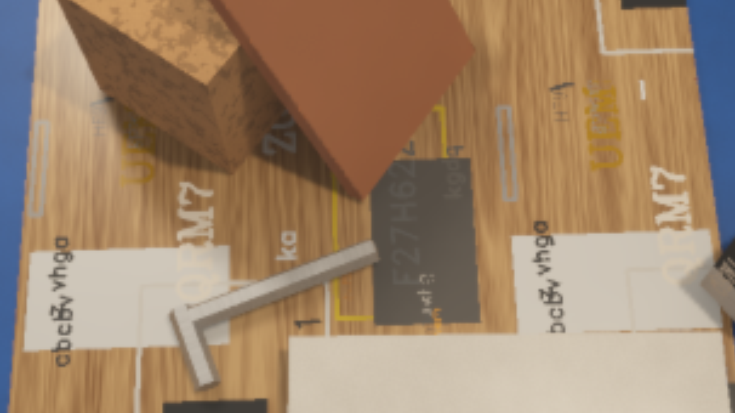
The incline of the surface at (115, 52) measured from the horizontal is 90°.
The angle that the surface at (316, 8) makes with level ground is 60°.
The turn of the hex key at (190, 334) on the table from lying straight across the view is 22°.
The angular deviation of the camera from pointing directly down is 23°.
